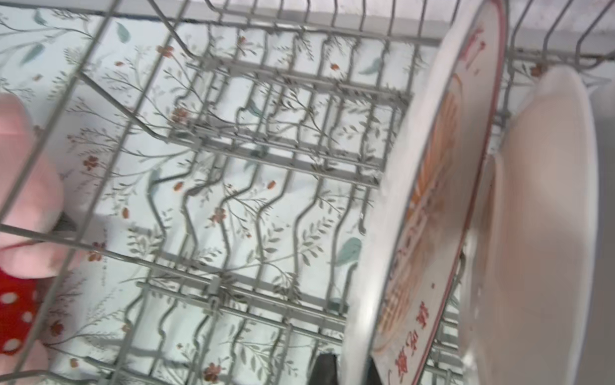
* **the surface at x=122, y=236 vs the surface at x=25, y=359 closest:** The surface at x=25, y=359.
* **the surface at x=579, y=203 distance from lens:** 9 cm.
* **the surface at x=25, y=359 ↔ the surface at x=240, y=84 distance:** 26 cm.
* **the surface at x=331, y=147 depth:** 29 cm.
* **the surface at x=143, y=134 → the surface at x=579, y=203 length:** 35 cm.
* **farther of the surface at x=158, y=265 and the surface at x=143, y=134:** The surface at x=143, y=134.
